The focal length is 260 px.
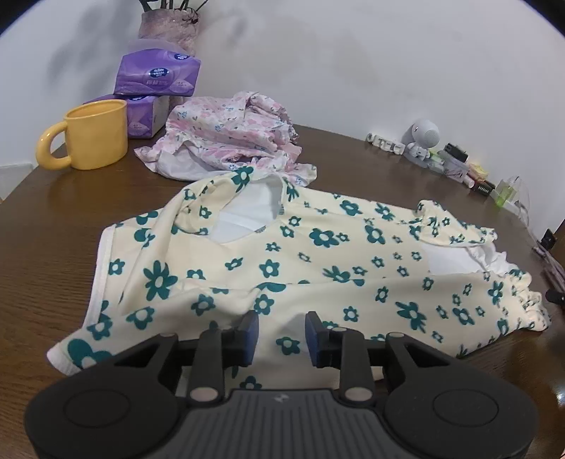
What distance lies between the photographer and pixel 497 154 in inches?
27.50

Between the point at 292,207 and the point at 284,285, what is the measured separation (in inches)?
4.25

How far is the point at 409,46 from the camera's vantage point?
1.511 feet

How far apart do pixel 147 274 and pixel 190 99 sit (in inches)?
13.51

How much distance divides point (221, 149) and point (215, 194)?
9.5 centimetres

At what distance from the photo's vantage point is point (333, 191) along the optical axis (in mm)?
351

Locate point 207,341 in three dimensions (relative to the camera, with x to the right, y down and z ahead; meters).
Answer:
(-0.027, 0.031, 0.089)

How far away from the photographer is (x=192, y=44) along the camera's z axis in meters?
0.37

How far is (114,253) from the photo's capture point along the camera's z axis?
0.17m

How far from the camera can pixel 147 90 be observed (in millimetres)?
306

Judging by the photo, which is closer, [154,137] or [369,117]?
[154,137]

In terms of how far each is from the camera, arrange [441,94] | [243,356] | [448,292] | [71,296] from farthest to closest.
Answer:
[441,94] > [448,292] > [71,296] > [243,356]

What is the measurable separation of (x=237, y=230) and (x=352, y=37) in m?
0.59

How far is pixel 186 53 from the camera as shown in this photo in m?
0.32

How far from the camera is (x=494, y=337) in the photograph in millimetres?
202

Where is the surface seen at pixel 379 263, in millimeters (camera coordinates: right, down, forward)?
(98, 8, 254)

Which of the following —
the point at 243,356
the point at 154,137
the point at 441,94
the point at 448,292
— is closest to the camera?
the point at 243,356

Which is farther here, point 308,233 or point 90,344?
point 308,233

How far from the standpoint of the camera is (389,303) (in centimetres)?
20.0

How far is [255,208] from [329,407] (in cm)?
22.0

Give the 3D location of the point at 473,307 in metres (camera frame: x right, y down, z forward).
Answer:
(0.204, 0.056, 0.223)

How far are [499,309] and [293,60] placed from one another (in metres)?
0.63

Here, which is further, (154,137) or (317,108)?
(317,108)
